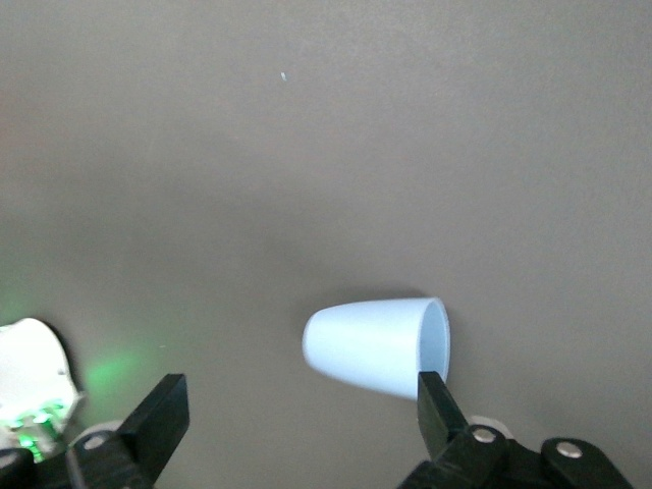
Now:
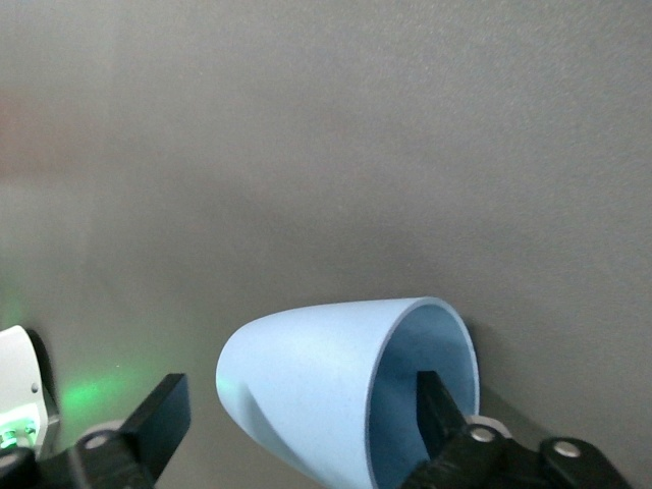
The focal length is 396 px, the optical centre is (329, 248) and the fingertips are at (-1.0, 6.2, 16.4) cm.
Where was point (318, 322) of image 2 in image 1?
[363, 317]
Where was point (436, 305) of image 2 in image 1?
[434, 304]
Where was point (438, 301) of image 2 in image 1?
[436, 300]
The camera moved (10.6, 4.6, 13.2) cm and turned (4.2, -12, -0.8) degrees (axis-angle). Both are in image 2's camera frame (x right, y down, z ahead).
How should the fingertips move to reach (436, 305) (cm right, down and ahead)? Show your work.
In image 1: (434, 304)
Lens distortion: small
Corrected for the turn = (434, 304) rotated by (-4.2, 12, 0.8) degrees = (531, 342)
Disparity in x = 531 - 436 = 95 px
Pixels from centre = 531 - 329 = 202 px
Depth = (focal length · move right - pixels from centre · move ahead) / disparity = (396 · 10.6 - 202 · 13.2) / 95 = (4197.6 - 2666.4) / 95 = 1531.2 / 95 = 16.1 cm
Right of the camera = (x - centre x) · depth / focal length = (436 - 329) · 16.1 / 396 = 4.4 cm
Down from the camera = (y - centre y) · depth / focal length = (305 - 248) · 16.1 / 396 = 2.3 cm
From the fingertips = (right, down, depth) - fingertips = (4.4, 2.3, 16.1) - (-1.0, 6.2, 16.4) = (5.4, -3.9, -0.3) cm
Between the fingers? no
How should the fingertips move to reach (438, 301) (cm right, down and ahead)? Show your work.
In image 1: (436, 300)
Lens distortion: small
Corrected for the turn = (436, 300) rotated by (-4.2, 12, 0.8) degrees = (533, 338)
Disparity in x = 533 - 438 = 95 px
Pixels from centre = 533 - 329 = 204 px
Depth = (focal length · move right - pixels from centre · move ahead) / disparity = (396 · 10.6 - 204 · 13.2) / 95 = (4197.6 - 2692.8) / 95 = 1504.8 / 95 = 15.8 cm
Right of the camera = (x - centre x) · depth / focal length = (438 - 329) · 15.8 / 396 = 4.3 cm
Down from the camera = (y - centre y) · depth / focal length = (301 - 248) · 15.8 / 396 = 2.1 cm
From the fingertips = (right, down, depth) - fingertips = (4.3, 2.1, 15.8) - (-1.0, 6.2, 16.4) = (5.3, -4.1, -0.6) cm
Between the fingers? no
